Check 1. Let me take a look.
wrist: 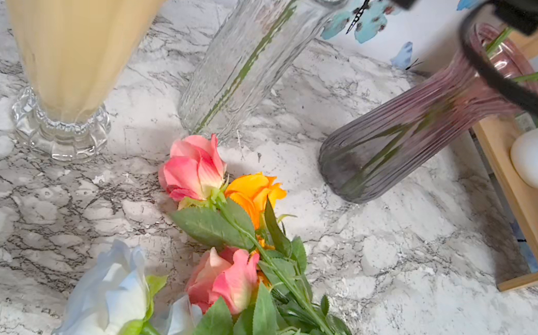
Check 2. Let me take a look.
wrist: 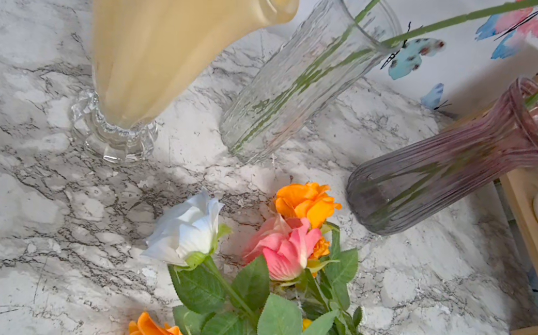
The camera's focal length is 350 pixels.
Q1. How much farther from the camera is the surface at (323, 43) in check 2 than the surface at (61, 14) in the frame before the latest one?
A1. 15.3 centimetres

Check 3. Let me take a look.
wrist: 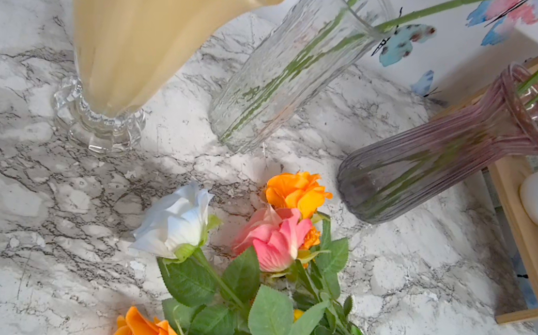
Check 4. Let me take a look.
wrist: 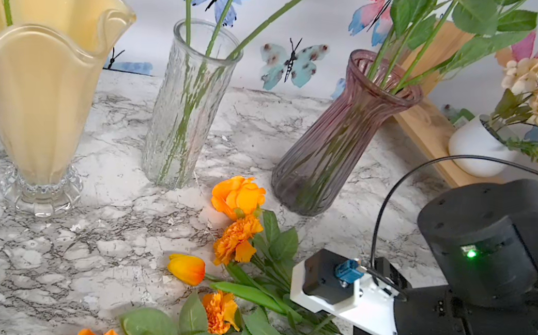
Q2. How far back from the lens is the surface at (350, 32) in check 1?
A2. 69.4 centimetres

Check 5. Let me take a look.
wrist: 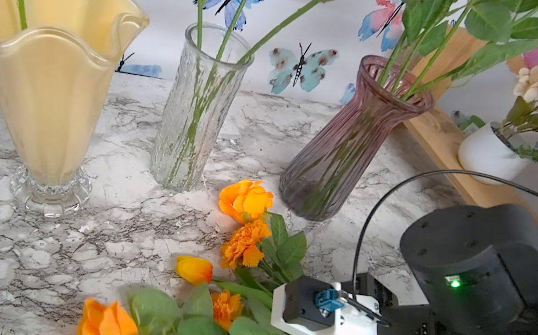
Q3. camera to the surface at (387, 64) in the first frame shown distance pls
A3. 76.9 centimetres

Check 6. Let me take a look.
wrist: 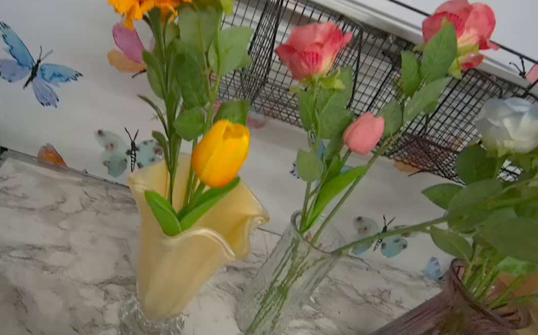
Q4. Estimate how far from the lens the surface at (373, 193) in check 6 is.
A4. 75.2 centimetres

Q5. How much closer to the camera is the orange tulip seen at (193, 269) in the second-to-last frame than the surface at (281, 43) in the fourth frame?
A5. 34.7 centimetres

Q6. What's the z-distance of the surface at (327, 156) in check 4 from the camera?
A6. 48.1 centimetres

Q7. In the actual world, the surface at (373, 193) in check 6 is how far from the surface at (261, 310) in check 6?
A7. 37.4 centimetres

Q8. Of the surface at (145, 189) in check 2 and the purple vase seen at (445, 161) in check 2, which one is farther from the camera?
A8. the purple vase seen at (445, 161) in check 2

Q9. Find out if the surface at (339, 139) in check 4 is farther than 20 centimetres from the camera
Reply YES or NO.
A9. YES

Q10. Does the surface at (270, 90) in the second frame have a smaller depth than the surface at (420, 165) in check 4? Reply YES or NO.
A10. YES

